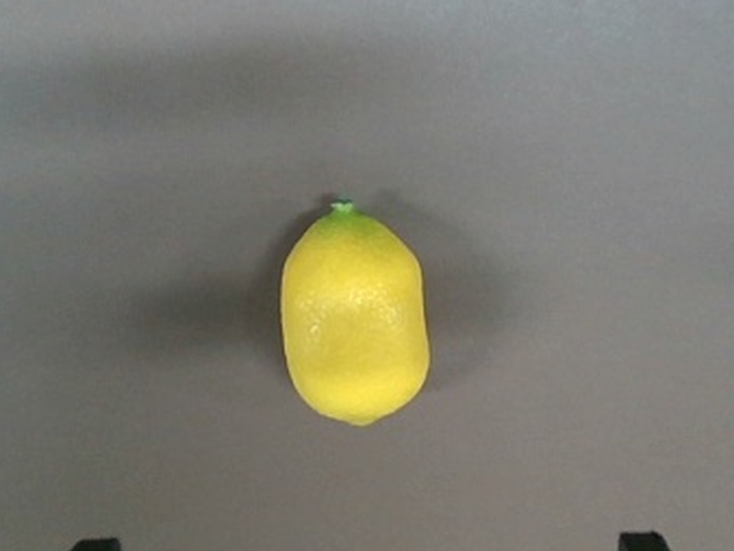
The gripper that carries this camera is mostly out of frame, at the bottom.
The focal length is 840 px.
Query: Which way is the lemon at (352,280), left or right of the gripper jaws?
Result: Going by the photo, left.
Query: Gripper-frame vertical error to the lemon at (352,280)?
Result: It's 2.6 cm up.
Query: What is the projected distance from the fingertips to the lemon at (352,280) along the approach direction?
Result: The lemon at (352,280) is 15.9 cm ahead.
